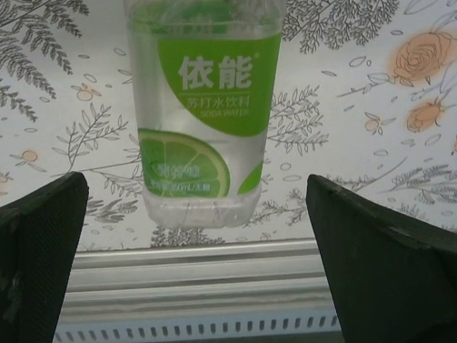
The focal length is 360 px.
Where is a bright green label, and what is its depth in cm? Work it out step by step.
Location: (220, 79)
Opposite edges: (172, 89), (272, 85)
Size in the image = √((272 - 172)² + (89 - 85)²) = 100 px
Real size ≈ 3.8 cm
Depth = focal length × real size / size in the image = 360 × 3.8 / 100 = 13.7 cm
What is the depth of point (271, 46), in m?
0.13
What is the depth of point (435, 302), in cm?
6.6
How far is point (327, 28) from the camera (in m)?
0.18
